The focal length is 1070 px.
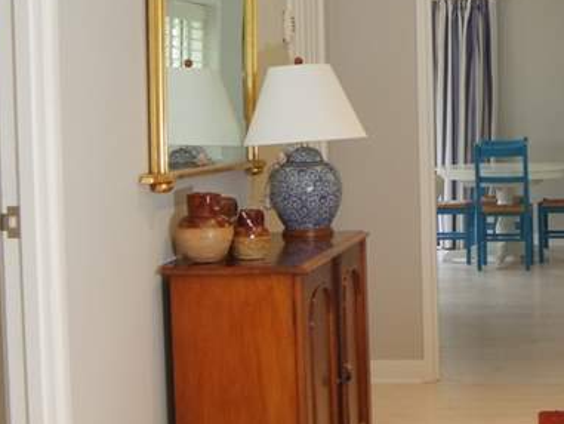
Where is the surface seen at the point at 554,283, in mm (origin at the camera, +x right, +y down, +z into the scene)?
(1954, 523, 7568)

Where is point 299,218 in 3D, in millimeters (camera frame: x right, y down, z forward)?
(64, 20, 3532)

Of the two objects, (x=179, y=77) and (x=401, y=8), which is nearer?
(x=179, y=77)

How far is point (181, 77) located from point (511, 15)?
22.1ft

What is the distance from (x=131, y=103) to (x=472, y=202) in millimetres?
6000

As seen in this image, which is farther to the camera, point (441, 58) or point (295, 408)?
point (441, 58)

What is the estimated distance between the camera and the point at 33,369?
101 inches

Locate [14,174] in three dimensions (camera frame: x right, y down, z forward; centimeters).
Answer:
(-59, -9, 255)

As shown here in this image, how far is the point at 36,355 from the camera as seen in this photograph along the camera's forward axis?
2.56 meters

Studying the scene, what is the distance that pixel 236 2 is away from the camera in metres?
3.65

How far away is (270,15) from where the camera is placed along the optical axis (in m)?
4.11

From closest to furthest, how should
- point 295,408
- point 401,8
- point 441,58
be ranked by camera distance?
point 295,408 → point 401,8 → point 441,58

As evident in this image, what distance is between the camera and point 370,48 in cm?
501

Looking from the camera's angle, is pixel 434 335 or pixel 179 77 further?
pixel 434 335

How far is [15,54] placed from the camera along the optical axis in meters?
2.51

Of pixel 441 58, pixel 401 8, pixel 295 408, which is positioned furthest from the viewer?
pixel 441 58

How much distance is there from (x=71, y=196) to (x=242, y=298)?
60 centimetres

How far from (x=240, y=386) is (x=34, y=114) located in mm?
976

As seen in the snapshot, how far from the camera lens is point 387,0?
4.97 meters

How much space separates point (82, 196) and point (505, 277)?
5.71 m

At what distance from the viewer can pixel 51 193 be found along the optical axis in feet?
8.37

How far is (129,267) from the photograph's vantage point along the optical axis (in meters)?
2.94

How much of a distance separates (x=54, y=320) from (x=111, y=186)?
421 mm
